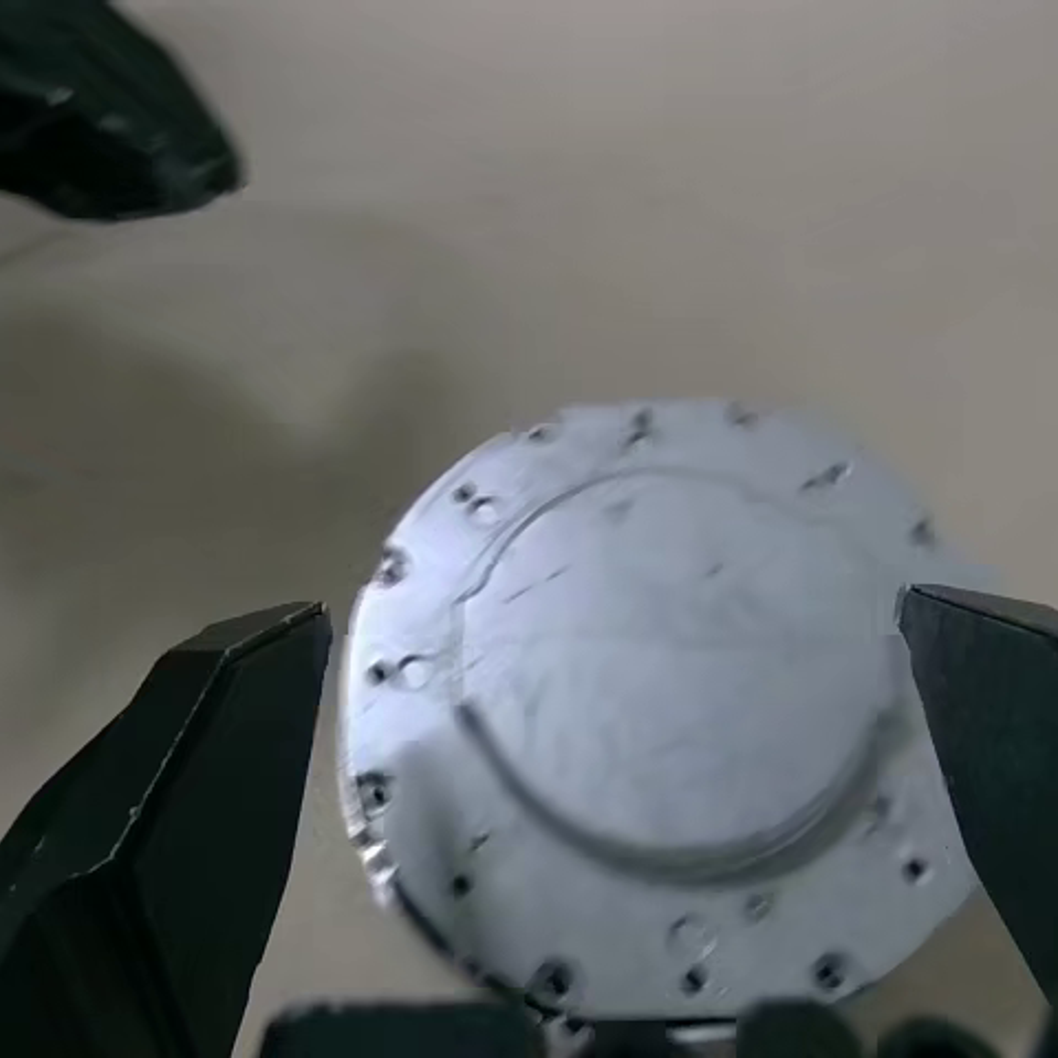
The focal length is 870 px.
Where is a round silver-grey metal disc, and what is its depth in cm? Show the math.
Location: (644, 783)
Endpoints: (651, 1016), (668, 402)
Size in pixels = √((668 - 651)² + (1016 - 402)²) = 614 px
Physical size ≈ 7.8 cm
Distance from the camera = focal length · physical size / size in pixels = 870 · 7.8 / 614 = 11.1 cm
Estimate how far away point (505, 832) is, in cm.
10.9
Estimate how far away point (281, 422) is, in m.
0.202
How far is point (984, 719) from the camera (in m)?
0.084
